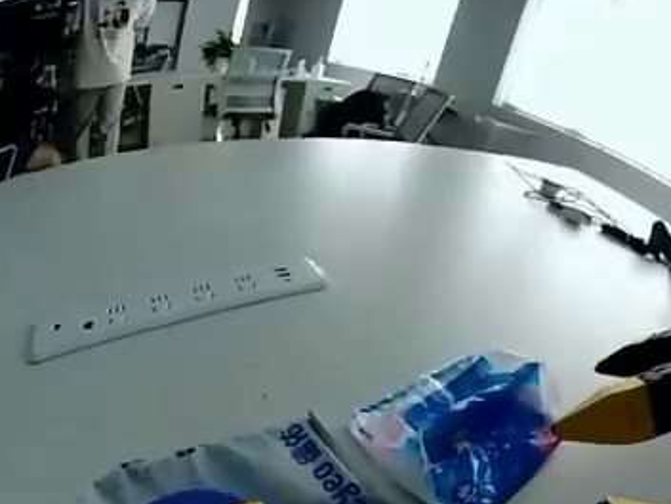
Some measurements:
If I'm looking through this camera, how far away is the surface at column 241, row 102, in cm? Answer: 289.1 centimeters
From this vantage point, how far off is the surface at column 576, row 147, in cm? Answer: 197.6 centimeters
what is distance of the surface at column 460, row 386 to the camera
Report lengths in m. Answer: 0.260 meters
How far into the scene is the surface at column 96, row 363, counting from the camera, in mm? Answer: 266 millimeters
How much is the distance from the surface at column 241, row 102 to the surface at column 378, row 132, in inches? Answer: 50.5 inches
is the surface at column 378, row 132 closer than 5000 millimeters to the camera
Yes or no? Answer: Yes
